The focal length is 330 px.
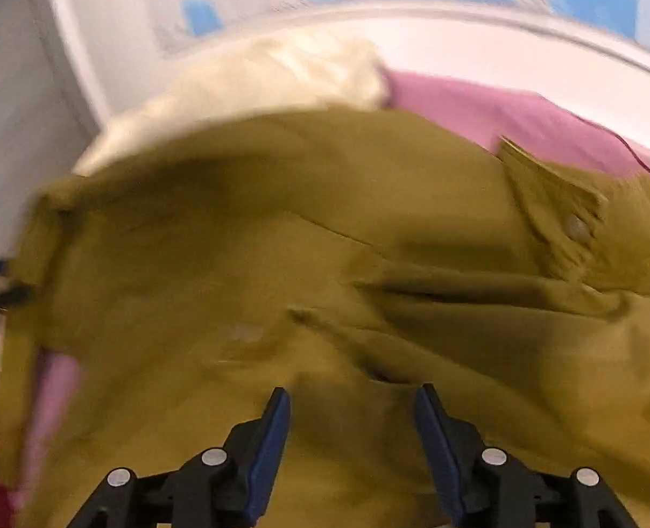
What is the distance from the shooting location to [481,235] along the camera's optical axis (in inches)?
7.31

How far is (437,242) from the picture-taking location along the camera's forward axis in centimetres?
18.9

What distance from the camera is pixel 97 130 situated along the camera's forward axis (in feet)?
3.46

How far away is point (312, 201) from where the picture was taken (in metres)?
0.20

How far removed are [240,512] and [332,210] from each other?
0.17 meters

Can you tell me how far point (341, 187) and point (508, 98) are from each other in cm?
21.9

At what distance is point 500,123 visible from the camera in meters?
0.28

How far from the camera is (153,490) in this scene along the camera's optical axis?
0.211ft

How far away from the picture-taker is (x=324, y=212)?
0.663ft

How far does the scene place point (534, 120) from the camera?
256 millimetres

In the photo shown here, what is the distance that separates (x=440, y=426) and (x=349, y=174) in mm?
161

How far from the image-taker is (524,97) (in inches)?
10.02

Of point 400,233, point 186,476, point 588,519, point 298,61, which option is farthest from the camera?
point 298,61

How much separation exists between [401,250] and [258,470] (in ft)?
0.48

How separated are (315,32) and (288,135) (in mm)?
238

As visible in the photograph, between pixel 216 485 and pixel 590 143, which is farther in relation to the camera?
pixel 590 143

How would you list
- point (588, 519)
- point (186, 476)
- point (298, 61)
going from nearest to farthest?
point (588, 519) < point (186, 476) < point (298, 61)

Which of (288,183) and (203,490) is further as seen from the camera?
(288,183)

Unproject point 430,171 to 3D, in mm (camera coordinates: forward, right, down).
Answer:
(208, 68, -62)

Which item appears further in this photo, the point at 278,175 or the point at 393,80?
the point at 393,80

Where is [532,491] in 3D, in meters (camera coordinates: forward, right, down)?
(0.052, 0.048, 0.051)

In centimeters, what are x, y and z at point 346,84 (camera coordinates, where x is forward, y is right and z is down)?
(31.8, 2.0, -19.2)

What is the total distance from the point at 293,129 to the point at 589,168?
252 mm
